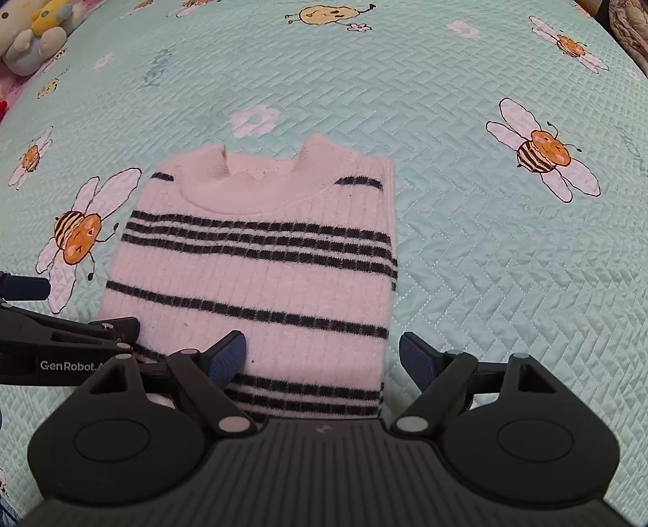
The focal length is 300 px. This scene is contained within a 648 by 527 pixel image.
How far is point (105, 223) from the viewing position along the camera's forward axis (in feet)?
0.85

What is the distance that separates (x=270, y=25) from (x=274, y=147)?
10.63 inches

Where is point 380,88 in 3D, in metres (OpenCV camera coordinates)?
(0.059, -0.189, 0.281)

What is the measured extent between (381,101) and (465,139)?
9.4cm

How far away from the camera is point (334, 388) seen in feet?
0.51

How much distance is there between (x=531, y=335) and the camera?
7.65 inches

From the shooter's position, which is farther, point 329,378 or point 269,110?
point 269,110

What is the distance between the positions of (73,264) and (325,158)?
0.30 m

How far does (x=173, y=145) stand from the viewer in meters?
0.28

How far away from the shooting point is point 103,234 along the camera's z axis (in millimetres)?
257

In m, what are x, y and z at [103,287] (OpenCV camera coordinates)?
(-0.221, 0.022, 0.239)

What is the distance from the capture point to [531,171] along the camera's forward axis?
23.8 centimetres

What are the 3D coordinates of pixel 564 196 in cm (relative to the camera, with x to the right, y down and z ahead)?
(24.1, -6.9, 22.8)

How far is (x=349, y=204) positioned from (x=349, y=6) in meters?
0.41

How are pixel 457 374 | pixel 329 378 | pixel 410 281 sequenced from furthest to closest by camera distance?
pixel 410 281, pixel 329 378, pixel 457 374

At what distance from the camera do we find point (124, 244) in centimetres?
19.9

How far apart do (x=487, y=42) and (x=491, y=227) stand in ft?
1.08

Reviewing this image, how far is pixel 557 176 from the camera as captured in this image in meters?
0.23

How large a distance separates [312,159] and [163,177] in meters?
0.13

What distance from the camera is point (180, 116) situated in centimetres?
29.6

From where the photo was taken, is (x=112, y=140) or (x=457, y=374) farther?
(x=112, y=140)

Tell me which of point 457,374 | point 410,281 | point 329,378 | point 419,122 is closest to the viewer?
point 457,374
